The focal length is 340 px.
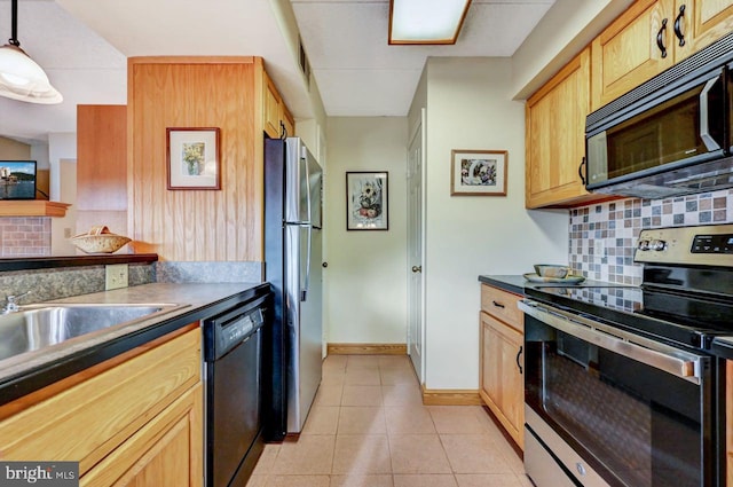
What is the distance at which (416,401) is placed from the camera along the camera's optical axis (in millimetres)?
2395

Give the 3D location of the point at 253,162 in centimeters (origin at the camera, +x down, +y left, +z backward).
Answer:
(-46, 63, -193)

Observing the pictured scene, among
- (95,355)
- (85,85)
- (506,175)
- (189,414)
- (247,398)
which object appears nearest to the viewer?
(95,355)

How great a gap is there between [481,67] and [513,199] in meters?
0.93

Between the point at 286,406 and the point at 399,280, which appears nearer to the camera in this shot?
the point at 286,406

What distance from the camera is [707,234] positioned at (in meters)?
1.29

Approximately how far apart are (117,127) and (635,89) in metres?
2.98

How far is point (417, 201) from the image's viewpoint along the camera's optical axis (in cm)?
277

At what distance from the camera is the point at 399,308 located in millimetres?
3400

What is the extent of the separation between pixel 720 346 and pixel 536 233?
1.63 m

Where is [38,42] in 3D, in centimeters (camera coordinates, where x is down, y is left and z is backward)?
(-132, 215, -225)

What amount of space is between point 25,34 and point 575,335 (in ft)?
11.3

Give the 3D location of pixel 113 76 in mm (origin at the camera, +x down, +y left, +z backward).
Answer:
(-1333, 2013, -2734)

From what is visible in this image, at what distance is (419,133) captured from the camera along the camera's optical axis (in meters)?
2.69

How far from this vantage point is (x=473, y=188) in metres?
2.32

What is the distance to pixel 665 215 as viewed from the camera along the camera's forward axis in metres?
1.57

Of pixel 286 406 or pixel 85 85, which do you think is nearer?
pixel 286 406

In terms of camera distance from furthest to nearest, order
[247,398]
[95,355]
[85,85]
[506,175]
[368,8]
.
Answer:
[85,85]
[506,175]
[368,8]
[247,398]
[95,355]

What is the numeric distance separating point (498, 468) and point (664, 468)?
3.15 ft

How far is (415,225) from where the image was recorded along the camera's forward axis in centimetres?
288

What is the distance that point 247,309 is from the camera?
156 cm

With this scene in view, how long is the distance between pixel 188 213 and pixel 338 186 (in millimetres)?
1688
